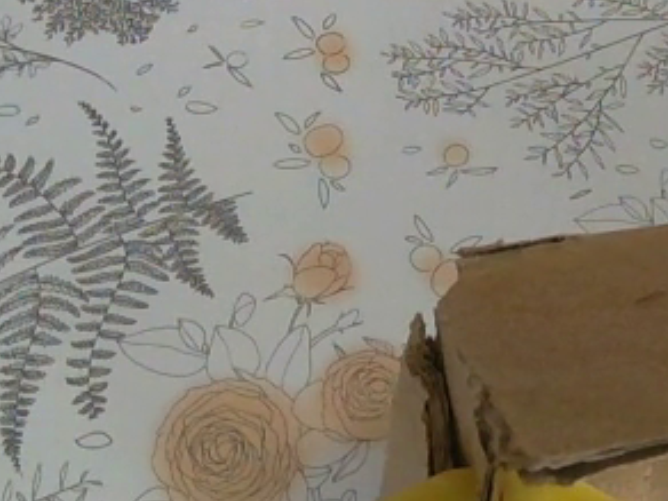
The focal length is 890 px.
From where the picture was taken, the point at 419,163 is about 28.8 centimetres away.
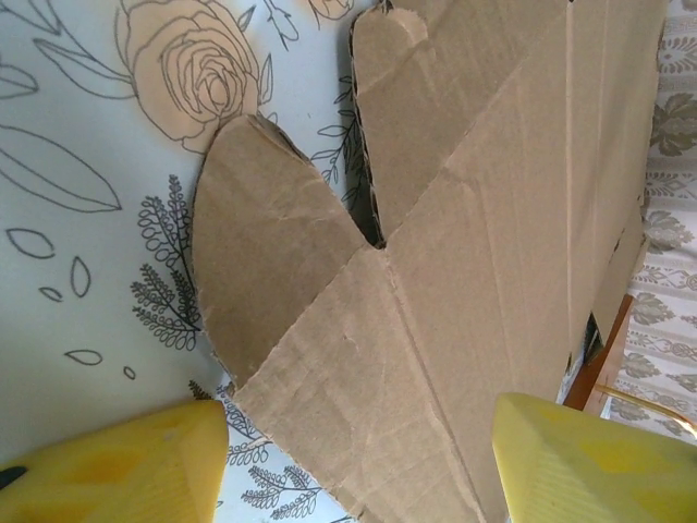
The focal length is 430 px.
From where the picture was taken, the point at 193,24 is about 7.4 centimetres away.
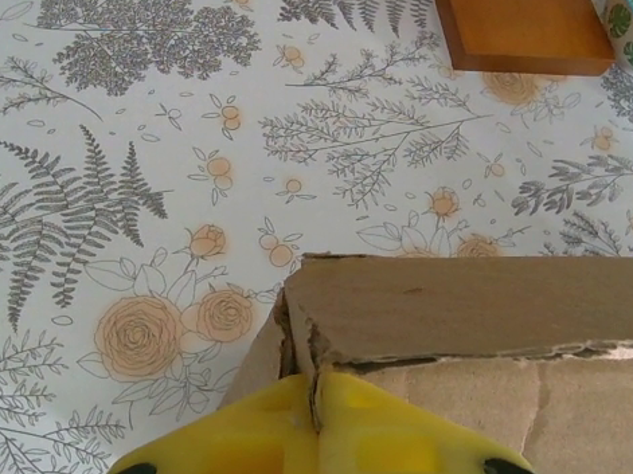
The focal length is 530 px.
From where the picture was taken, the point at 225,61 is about 31.6 centimetres away.
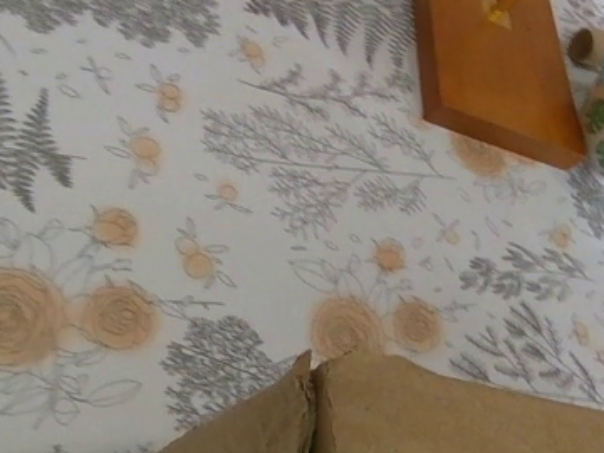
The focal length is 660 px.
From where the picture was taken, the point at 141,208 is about 28.5 centimetres away.
